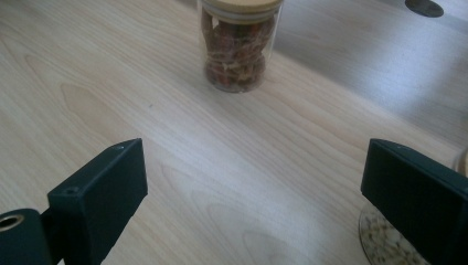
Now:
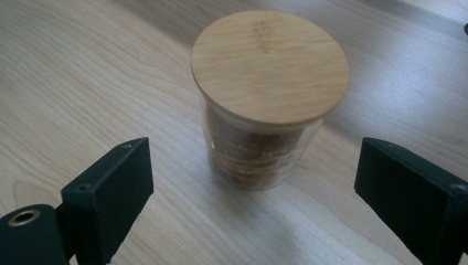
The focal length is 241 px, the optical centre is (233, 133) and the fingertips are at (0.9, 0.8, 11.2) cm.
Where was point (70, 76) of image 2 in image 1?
[97, 22]
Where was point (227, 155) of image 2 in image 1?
[215, 50]
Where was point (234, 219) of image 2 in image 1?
[221, 109]
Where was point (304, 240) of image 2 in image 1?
[269, 121]
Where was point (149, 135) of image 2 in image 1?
[159, 59]
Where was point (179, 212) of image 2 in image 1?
[181, 104]
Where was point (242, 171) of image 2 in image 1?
[225, 66]
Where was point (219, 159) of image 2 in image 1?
[210, 59]
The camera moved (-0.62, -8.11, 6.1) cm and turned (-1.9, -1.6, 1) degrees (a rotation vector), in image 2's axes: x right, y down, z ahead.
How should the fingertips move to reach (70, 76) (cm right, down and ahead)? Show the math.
Same point in image 1: (97, 22)
Lens distortion: small
With the camera's turn undone = (97, 22) rotated by (1.9, 1.6, -1) degrees = (102, 16)
Shift in y = 16 − 76 = -60 px
Pixels from centre = 16 − 133 = -117 px
Depth = (focal length × move down − pixels from centre × move ahead) ÷ shift = (241 × (-8.11) − (-117) × 6.1) ÷ (-60) = (-1954.51 − (-713.7)) ÷ (-60) = -1240.81 ÷ (-60) = 20.7 cm
Right of the camera ≈ -14.2 cm
Down from the camera ≈ -4.9 cm
Offset = (right, down, depth) − fingertips = (-14.2, -4.9, 20.7) − (0.9, 0.8, 11.2) = (-15.1, -5.7, 9.5) cm
Would closing now pinch that exact spot? no
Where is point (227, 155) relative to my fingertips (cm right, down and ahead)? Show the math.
Same point in image 1: (215, 50)
Lens distortion: small
With the camera's turn undone = (215, 50) rotated by (1.9, 1.6, -1) degrees = (220, 41)
Shift in y = 41 − 155 = -114 px
Pixels from centre = 41 − 133 = -92 px
Depth = (focal length × move down − pixels from centre × move ahead) ÷ shift = (241 × (-8.11) − (-92) × 6.1) ÷ (-114) = (-1954.51 − (-561.2)) ÷ (-114) = -1393.31 ÷ (-114) = 12.2 cm
Right of the camera = (x − centre x) × depth ÷ focal length = (227 − 233) × 12.2 ÷ 241 = -0.3 cm
Down from the camera = (y − centre y) × depth ÷ focal length = (155 − 133) × 12.2 ÷ 241 = 1.1 cm
Offset = (right, down, depth) − fingertips = (-0.3, 1.1, 12.2) − (0.9, 0.8, 11.2) = (-1.2, 0.3, 1.0) cm
Would closing now pinch that exact spot? maybe
